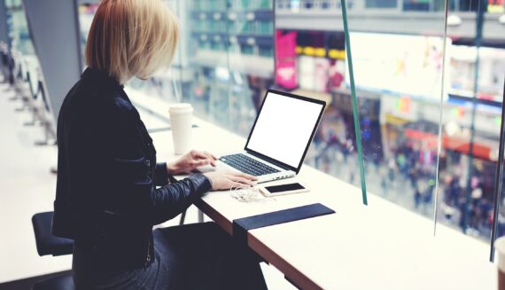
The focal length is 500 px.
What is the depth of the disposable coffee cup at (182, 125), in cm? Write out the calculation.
Edge pixels: (180, 103), (180, 155)
Real size across the view ≈ 21.7 cm
Size in the image = 155 - 103 = 52 px
Distance from the camera = focal length × real size / size in the image = 500 × 21.7 / 52 = 208.7 cm
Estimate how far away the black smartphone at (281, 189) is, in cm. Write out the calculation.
Edge pixels: (261, 192), (304, 186)
Real size across the view ≈ 14.3 cm
Size in the image = √((304 - 261)² + (192 - 186)²) = 43 px
Distance from the camera = focal length × real size / size in the image = 500 × 14.3 / 43 = 166.3 cm
